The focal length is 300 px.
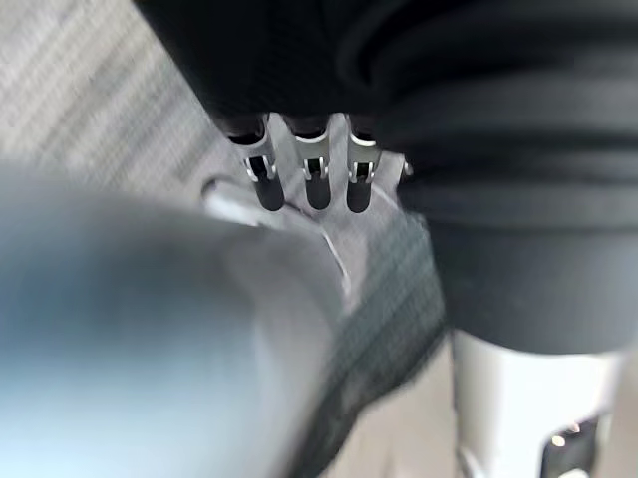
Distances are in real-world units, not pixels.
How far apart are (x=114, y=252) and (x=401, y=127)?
0.401 ft

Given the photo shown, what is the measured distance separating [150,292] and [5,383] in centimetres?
4.7

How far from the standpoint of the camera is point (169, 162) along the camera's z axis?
555 mm

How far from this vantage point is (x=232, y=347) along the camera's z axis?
13.2 cm

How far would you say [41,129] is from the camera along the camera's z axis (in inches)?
20.37

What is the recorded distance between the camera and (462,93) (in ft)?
0.158

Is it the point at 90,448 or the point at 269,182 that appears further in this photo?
the point at 269,182

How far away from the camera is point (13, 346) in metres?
0.089

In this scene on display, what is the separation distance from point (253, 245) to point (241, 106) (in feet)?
0.354

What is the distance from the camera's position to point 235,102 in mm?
80

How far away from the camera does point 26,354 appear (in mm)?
89

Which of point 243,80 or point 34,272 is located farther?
point 34,272

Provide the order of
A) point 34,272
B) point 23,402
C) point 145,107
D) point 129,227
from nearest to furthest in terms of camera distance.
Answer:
point 23,402 → point 34,272 → point 129,227 → point 145,107

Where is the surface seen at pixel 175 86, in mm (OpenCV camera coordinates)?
(-269, -288, 536)

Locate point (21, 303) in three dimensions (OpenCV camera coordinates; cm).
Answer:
(-9.8, 1.8, 9.6)

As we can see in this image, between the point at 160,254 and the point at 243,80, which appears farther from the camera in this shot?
the point at 160,254

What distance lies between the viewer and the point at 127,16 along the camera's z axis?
511mm

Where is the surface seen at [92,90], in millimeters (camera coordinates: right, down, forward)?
(-407, -274, 520)

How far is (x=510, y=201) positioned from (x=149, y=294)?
0.125 meters

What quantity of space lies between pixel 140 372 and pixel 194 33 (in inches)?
4.03

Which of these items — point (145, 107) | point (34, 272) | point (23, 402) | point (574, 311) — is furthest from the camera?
point (145, 107)

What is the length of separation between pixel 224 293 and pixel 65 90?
620mm

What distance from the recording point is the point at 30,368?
8.8cm
